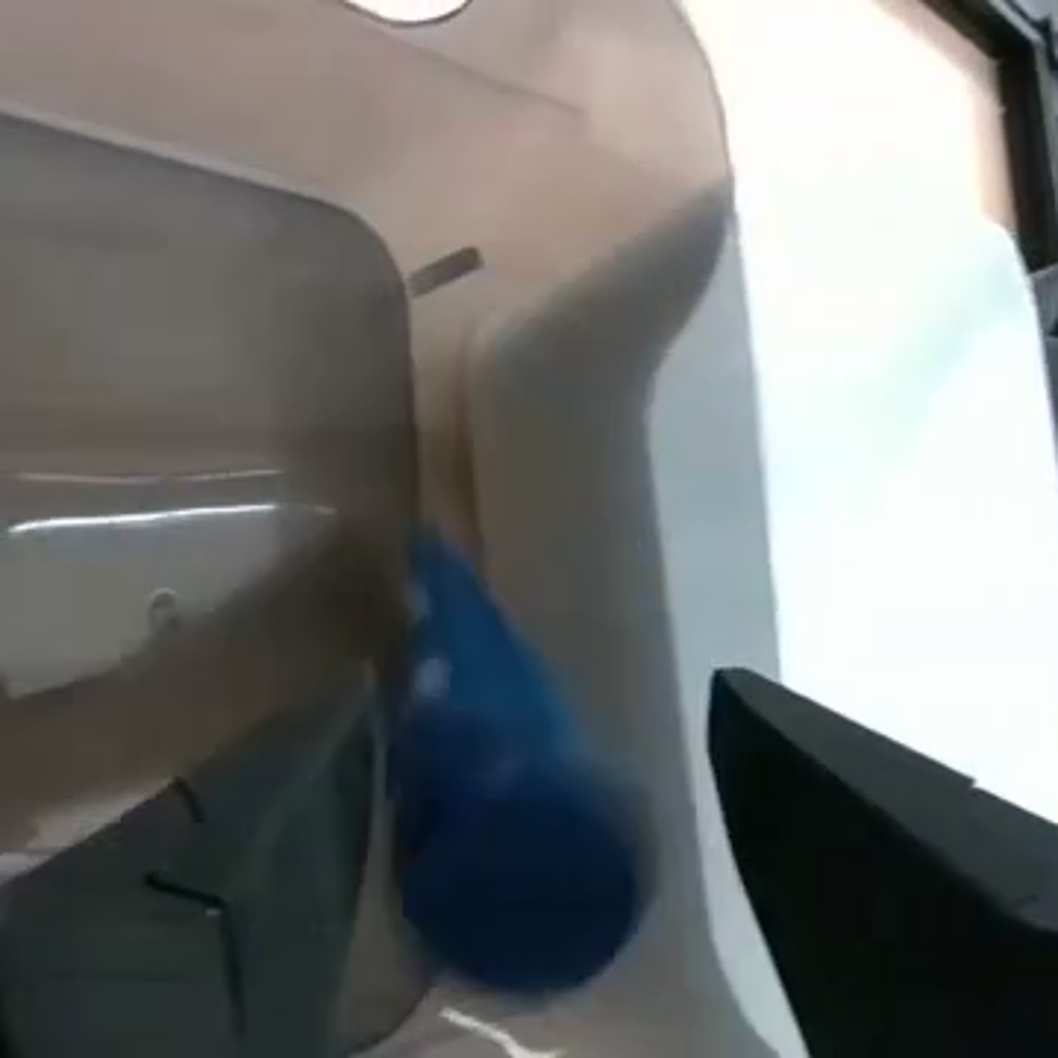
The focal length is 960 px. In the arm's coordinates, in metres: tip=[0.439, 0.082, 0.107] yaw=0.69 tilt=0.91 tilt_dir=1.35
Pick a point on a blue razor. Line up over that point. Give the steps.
Blue razor: at (495, 794)
Going straight down, the gripper lands at: (163, 697)
Gap right in the image ≈ 0.000 m
Gap up in the image ≈ -0.011 m
Image right, in the arm's axes = (cos(yaw), sin(yaw)) = (cos(0.69), sin(0.69)) = (0.771, 0.637)
Image up, in the arm's axes = (-sin(yaw), cos(yaw)) = (-0.637, 0.771)
Move = gap right · image right + gap up · image up = 0.000 · (0.771, 0.637) + (-0.011) · (-0.637, 0.771) = (0.007, -0.008) m
Goal = tip + move = (0.439, 0.082) + (0.007, -0.008) = (0.446, 0.074) m
Length of the move = √(0.007² + (-0.008)²) = 0.011 m
Already lined up (within 0.02 m)? 0.011 < 0.02, so yes
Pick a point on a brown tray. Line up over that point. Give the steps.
Brown tray: at (72, 559)
Going straight down, the gripper lands at: (163, 697)
Gap right in the image ≈ -0.018 m
Gap up in the image ≈ 0.024 m
Image right, in the arm's axes = (cos(yaw), sin(yaw)) = (cos(0.69), sin(0.69)) = (0.771, 0.637)
Image up, in the arm's axes = (-sin(yaw), cos(yaw)) = (-0.637, 0.771)
Move = gap right · image right + gap up · image up = -0.018 · (0.771, 0.637) + 0.024 · (-0.637, 0.771) = (-0.029, 0.007) m
Goal = tip + move = (0.439, 0.082) + (-0.029, 0.007) = (0.410, 0.089) m
Length of the move = √((-0.029)² + 0.007²) = 0.030 m
Already lined up (within 0.02 m)? 0.030 ≥ 0.02, so no
